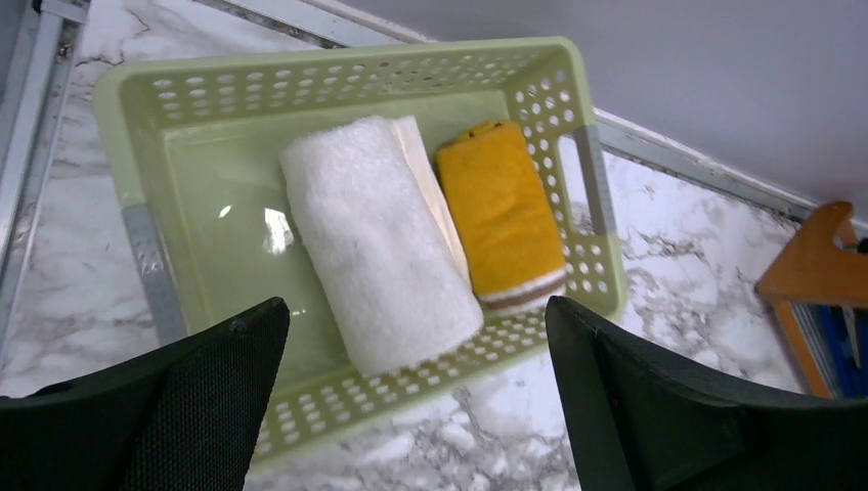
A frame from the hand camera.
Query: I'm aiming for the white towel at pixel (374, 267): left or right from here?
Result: Left.
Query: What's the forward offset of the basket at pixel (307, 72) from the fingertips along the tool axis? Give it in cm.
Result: 15.9 centimeters ahead.
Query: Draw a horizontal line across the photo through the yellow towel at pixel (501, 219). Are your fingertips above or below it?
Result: In the photo, the fingertips are below the yellow towel at pixel (501, 219).
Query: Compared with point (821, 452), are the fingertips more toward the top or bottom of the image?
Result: The fingertips are closer to the top edge than point (821, 452).
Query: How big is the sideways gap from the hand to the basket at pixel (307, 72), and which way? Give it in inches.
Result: It's 2.6 inches left.
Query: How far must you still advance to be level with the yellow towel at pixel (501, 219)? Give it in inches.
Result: 5.6 inches more.
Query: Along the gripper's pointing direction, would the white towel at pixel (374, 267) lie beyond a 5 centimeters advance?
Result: Yes.
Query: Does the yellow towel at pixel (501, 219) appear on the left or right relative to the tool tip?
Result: Easy: right.
